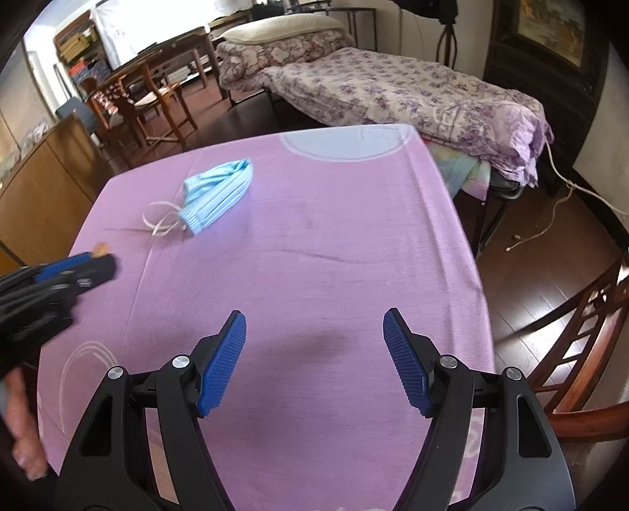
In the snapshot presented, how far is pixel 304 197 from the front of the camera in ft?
0.644

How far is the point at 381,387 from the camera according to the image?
0.115 metres

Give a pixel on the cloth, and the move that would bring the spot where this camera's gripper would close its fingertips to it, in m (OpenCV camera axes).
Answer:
[315, 236], offset (-0.001, -0.048, 0.044)

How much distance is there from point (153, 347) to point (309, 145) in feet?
0.775

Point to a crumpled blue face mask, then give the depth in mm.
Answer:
[220, 193], 176 mm

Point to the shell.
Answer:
(101, 248)

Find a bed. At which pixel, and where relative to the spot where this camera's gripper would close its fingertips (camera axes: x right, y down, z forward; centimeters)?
[393,90], offset (24.0, -53.3, 47.2)

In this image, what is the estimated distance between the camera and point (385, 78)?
0.821 metres

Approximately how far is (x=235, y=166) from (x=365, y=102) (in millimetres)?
614

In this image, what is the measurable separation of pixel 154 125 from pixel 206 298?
8.262ft

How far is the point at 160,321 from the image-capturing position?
150 mm

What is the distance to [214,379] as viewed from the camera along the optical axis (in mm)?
74

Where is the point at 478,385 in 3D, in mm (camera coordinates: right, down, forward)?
(58, 48, 62)

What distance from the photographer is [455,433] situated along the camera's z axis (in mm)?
41

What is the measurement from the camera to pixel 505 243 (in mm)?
687

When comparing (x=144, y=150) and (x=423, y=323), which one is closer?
(x=423, y=323)

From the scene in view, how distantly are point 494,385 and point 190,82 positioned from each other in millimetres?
3581

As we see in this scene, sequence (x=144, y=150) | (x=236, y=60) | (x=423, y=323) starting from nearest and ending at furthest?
(x=423, y=323), (x=236, y=60), (x=144, y=150)

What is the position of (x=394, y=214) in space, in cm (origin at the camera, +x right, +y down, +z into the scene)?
(6.0, -2.8, 17.6)

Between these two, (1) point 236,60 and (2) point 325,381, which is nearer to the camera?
(2) point 325,381

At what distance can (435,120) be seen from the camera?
1.544 feet
